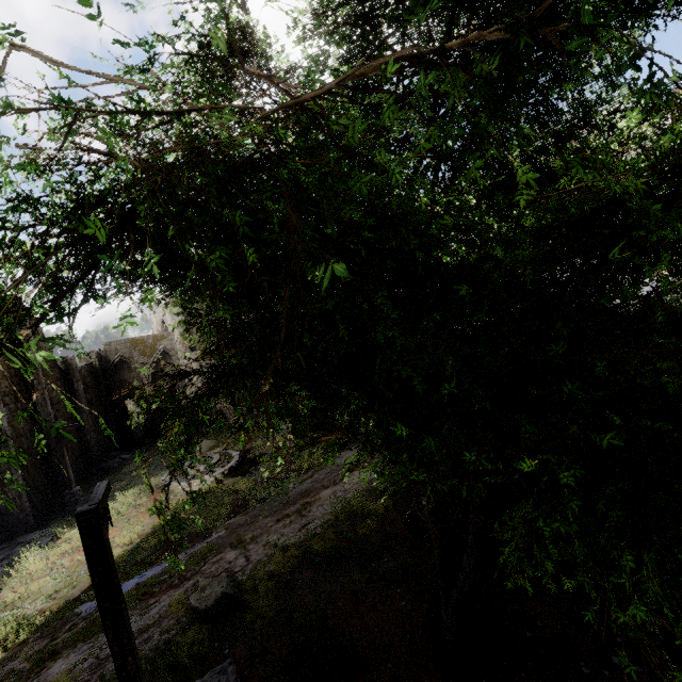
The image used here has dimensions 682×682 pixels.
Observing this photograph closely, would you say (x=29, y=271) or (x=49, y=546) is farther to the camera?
(x=49, y=546)

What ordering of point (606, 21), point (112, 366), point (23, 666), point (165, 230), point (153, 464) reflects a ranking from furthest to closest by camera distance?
point (112, 366)
point (153, 464)
point (23, 666)
point (165, 230)
point (606, 21)

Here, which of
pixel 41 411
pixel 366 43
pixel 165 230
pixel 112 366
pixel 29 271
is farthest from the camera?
pixel 112 366

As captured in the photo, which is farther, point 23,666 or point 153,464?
point 153,464

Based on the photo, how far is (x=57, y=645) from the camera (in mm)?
9578

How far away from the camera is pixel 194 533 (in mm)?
13805

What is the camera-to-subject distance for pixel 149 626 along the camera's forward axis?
9.57 metres

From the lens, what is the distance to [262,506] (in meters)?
14.7

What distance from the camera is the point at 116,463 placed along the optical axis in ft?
86.1

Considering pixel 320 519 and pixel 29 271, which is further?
pixel 320 519

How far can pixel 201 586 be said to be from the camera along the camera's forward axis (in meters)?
10.4

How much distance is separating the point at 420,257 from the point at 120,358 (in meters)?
35.7

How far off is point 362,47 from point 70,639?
51.2 feet

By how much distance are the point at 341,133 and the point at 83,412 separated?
1221 inches

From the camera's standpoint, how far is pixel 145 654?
876 cm

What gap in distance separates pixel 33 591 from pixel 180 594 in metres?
6.48

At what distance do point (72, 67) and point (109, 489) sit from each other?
735cm

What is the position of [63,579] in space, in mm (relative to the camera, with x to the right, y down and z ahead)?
(-10252, 8796, 12594)

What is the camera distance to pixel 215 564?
11664 mm

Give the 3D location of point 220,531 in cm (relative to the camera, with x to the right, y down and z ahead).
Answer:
(-479, 753, 1349)

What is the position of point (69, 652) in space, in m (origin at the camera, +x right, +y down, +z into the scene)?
(-7.41, 8.52, 9.32)

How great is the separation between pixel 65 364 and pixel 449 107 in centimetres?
3110

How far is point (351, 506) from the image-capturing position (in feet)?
43.0
